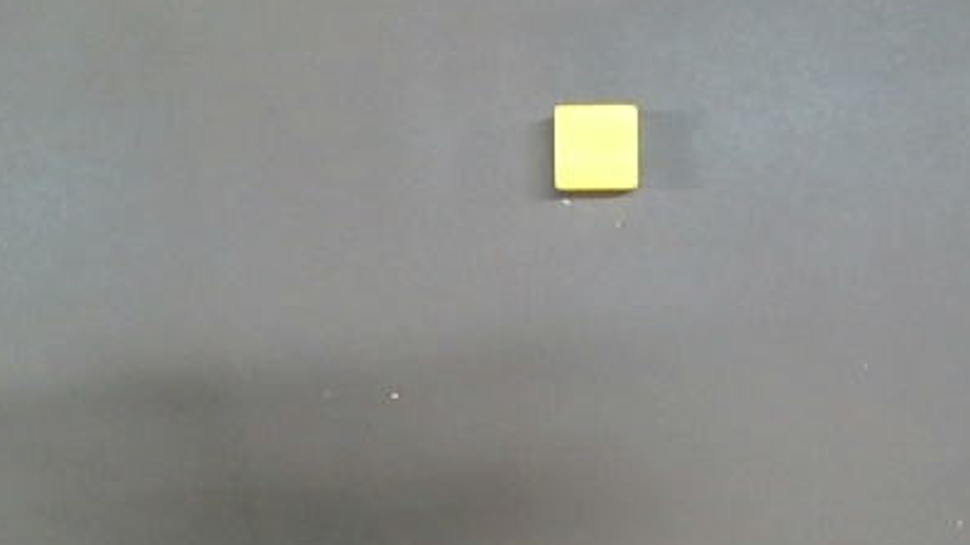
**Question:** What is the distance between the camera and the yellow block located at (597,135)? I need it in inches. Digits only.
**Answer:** 22.2

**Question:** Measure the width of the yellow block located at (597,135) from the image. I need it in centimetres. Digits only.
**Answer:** 4.8

